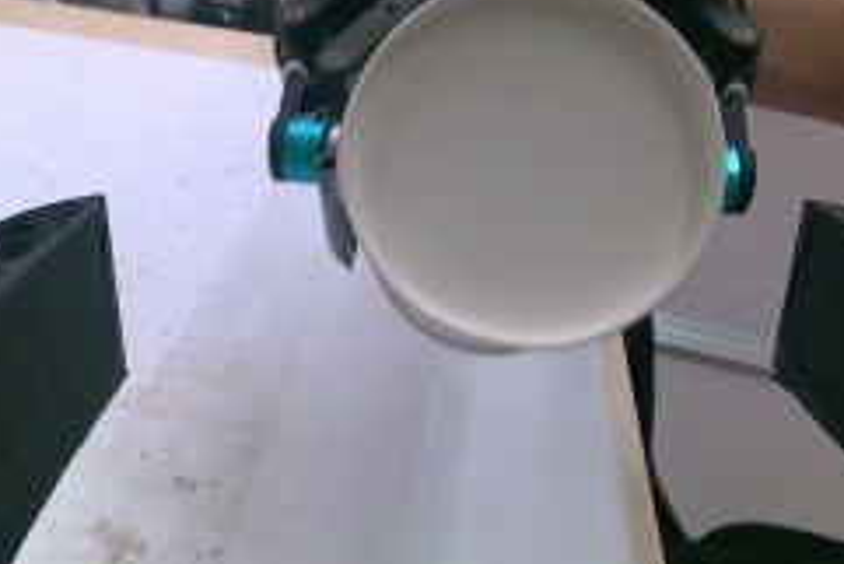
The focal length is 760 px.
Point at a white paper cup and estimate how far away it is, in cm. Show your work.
Pixel: (530, 162)
Endpoints: (337, 161), (723, 161)
Size in the image = 723 - 337 = 386 px
Actual size ≈ 6.9 cm
Distance from the camera = focal length × actual size / size in the image = 760 × 6.9 / 386 = 13.6 cm
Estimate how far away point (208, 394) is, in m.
0.310
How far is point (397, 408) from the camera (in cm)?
31.7
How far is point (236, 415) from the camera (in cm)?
30.2
